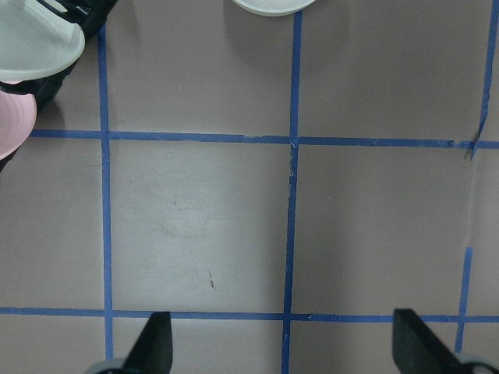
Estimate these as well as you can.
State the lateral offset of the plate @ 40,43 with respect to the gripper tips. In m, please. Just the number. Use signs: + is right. -0.234
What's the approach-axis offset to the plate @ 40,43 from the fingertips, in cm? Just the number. 23.7
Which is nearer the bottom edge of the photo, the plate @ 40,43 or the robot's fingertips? the robot's fingertips
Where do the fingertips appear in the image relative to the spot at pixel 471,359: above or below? above
